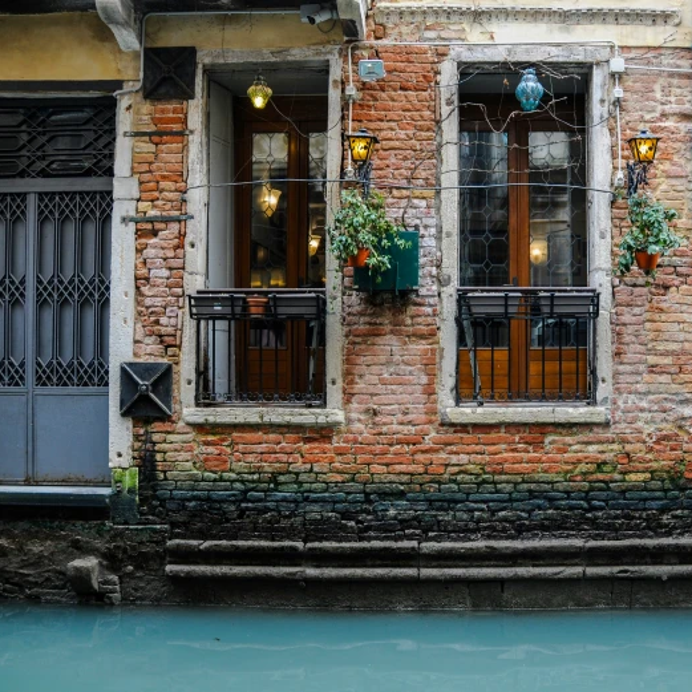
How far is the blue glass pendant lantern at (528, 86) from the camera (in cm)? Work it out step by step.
Edges: (530, 66), (530, 112)
Actual span ≈ 33.5 cm
Span in pixels = 112 − 66 = 46 px
Focal length ≈ 740 px
Distance from the camera = focal length × actual span / span in pixels = 740 × 33.5 / 46 = 538.9 cm
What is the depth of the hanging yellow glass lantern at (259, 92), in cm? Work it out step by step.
Edges: (267, 83), (252, 105)
Actual span ≈ 21.5 cm
Span in pixels = √((267 − 252)² + (105 − 83)²) = 27 px
Distance from the camera = focal length × actual span / span in pixels = 740 × 21.5 / 27 = 589.3 cm
